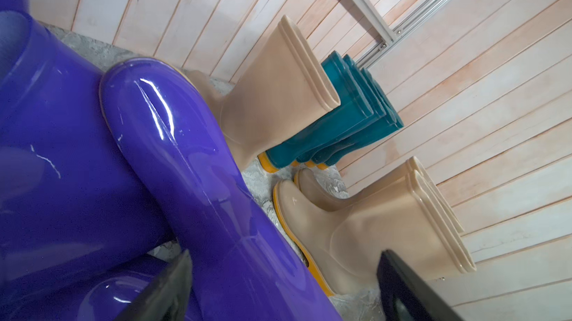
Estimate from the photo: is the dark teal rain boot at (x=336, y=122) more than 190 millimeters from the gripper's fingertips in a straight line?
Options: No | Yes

Yes

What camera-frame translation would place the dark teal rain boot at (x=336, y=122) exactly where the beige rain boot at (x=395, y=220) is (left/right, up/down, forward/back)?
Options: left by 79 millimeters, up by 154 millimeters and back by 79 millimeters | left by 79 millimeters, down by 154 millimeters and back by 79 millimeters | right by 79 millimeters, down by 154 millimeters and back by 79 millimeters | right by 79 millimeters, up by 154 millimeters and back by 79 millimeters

right by 79 millimeters, down by 154 millimeters and back by 79 millimeters

